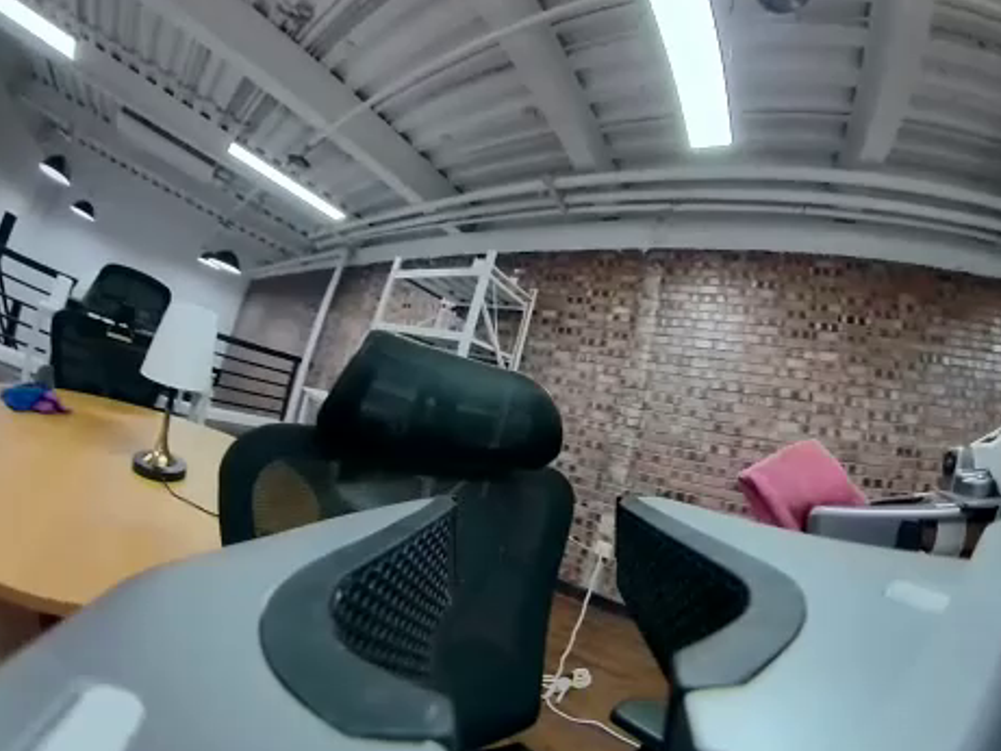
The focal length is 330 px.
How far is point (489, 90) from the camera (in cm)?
182.0
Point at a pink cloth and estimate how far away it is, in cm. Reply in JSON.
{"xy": [802, 478], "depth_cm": 18.6}
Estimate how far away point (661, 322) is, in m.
2.016
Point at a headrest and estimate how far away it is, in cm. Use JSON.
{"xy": [407, 406], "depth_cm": 38.3}
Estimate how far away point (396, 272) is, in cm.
238.4
